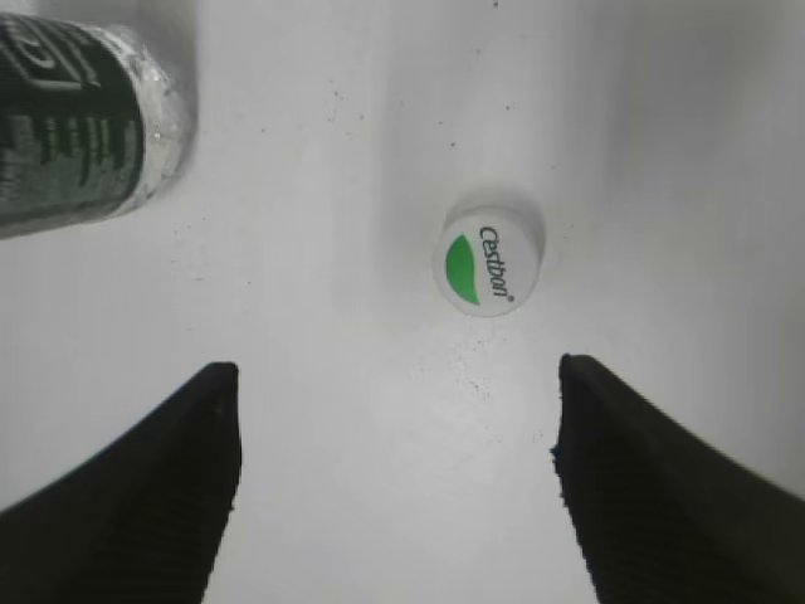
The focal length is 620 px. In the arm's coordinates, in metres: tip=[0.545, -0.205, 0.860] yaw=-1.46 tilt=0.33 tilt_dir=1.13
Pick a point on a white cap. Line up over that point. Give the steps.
White cap: at (487, 258)
Spot straight below the gripper: (455, 313)
Error right in the image ≈ 0.009 m
Error up in the image ≈ 0.017 m
Image right, in the arm's axes = (cos(yaw), sin(yaw)) = (cos(-1.46), sin(-1.46)) = (0.111, -0.994)
Image up, in the arm's axes = (-sin(yaw), cos(yaw)) = (0.994, 0.111)
Move = error right × image right + error up × image up = 0.009 × (0.111, -0.994) + 0.017 × (0.994, 0.111) = (0.018, -0.007) m
Goal = tip + move = (0.545, -0.205) + (0.018, -0.007) = (0.563, -0.212) m
Length of the move = √(0.018² + (-0.007)²) = 0.019 m
Lined up before moving (within 0.02 m)? 0.019 < 0.02, so yes
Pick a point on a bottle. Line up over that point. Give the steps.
Bottle: at (96, 122)
Spot straight below the gripper: (455, 313)
Error right in the image ≈ -0.087 m
Error up in the image ≈ 0.054 m
Image right, in the arm's axes = (cos(yaw), sin(yaw)) = (cos(-1.46), sin(-1.46)) = (0.111, -0.994)
Image up, in the arm's axes = (-sin(yaw), cos(yaw)) = (0.994, 0.111)
Move = error right × image right + error up × image up = -0.087 × (0.111, -0.994) + 0.054 × (0.994, 0.111) = (0.044, 0.092) m
Goal = tip + move = (0.545, -0.205) + (0.044, 0.092) = (0.589, -0.113) m
Length of the move = √(0.044² + 0.092²) = 0.102 m
Lined up before moving (within 0.02 m)? 0.102 ≥ 0.02, so no
